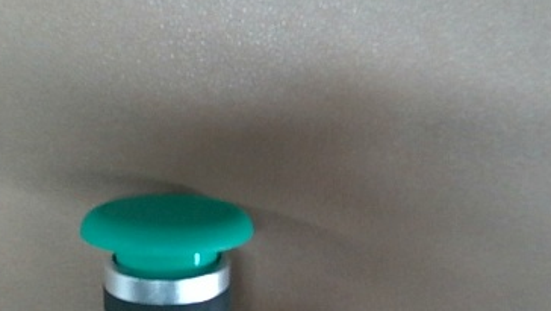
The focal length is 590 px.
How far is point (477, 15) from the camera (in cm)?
13.5
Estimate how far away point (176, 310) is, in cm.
12.3
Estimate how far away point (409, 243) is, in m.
0.15
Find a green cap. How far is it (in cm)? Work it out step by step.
Pixel: (161, 235)
Edges: (82, 236), (250, 236)
Size in pixels = 250 - 82 = 168 px
Actual size ≈ 3.5 cm
Distance = focal length · actual size / size in pixels = 590 · 3.5 / 168 = 12.3 cm
